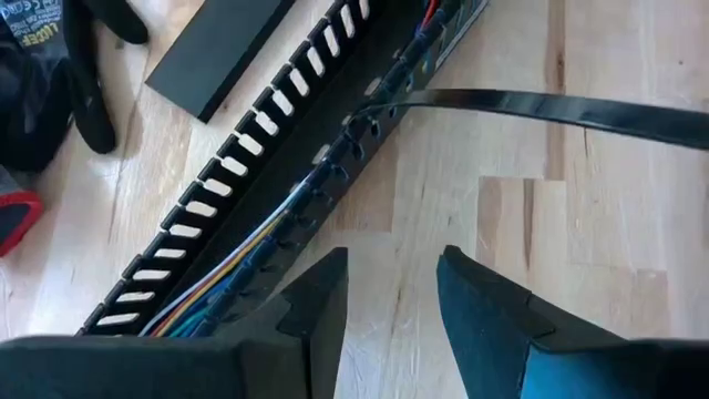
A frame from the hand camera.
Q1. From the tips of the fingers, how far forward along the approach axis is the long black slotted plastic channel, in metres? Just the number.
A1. 0.143

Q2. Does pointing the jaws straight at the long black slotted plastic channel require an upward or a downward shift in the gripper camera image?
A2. up

